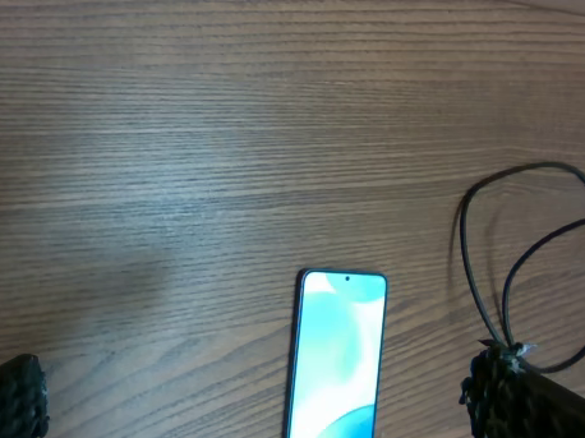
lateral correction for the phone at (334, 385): Right
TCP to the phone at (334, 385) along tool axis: 0.153 m
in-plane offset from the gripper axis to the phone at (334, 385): Right 0.066 m; down 0.164 m
